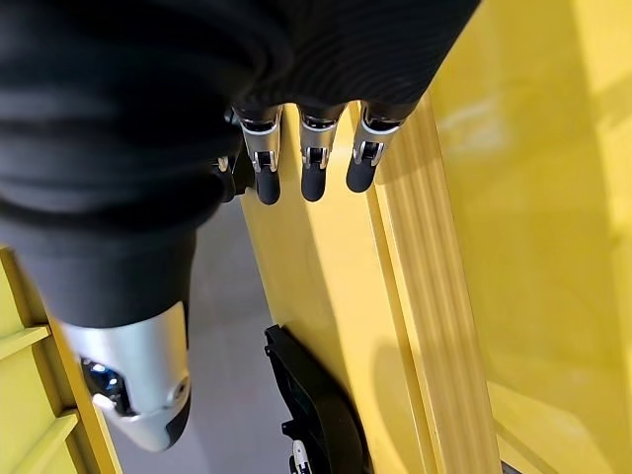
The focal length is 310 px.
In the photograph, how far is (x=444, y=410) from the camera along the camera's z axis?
0.732 feet

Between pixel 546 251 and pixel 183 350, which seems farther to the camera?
pixel 546 251

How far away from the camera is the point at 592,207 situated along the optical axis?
0.286m

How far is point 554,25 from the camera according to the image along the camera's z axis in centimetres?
25.3

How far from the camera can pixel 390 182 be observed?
20.3 cm

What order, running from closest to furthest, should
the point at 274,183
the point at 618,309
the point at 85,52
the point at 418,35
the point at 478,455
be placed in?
the point at 85,52, the point at 418,35, the point at 274,183, the point at 478,455, the point at 618,309

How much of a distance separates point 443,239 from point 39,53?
21.9 centimetres

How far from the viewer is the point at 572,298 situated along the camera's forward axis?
0.345 meters

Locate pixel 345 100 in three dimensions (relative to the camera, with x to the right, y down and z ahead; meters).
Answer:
(0.012, -0.042, 0.086)

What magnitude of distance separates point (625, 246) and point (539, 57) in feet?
0.604

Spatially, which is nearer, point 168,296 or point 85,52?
point 85,52

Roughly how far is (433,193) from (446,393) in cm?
14.1

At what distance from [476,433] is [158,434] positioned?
23.3cm

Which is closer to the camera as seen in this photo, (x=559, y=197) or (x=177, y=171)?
(x=177, y=171)

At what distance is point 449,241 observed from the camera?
21.5 cm

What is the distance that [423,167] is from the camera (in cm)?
20.5

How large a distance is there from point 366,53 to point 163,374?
8.7 centimetres

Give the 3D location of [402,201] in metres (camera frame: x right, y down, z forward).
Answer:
(0.067, -0.033, 0.207)

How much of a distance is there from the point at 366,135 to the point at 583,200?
0.288m

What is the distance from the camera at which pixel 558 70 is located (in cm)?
26.4

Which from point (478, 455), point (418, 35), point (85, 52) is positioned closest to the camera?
point (85, 52)

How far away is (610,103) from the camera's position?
243mm

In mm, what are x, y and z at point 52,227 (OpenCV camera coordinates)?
(-40, -4, 50)
